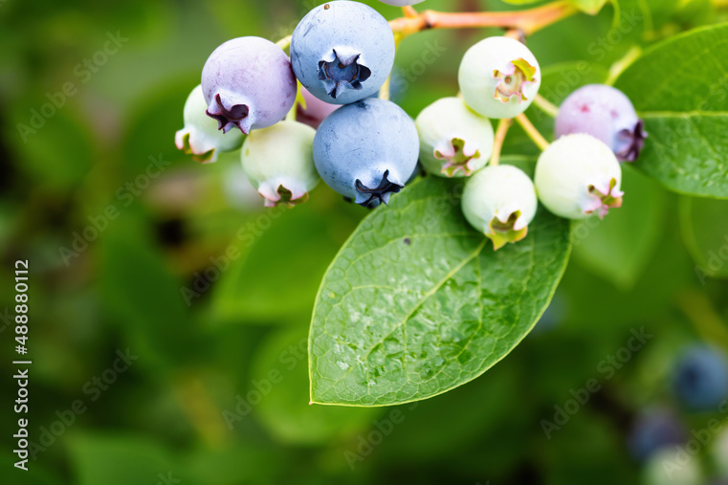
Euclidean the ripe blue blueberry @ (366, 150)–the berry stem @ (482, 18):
2.6 cm.
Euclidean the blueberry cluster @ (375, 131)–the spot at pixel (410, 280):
2.0 cm.
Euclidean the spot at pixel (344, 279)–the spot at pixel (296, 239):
8.5 cm.
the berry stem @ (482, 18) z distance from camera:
15.0 cm.
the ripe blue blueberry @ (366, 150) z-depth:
13.5 cm.
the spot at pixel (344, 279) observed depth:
13.9 cm.
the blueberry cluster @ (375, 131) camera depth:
13.5 cm.
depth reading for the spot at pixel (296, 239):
22.1 cm.
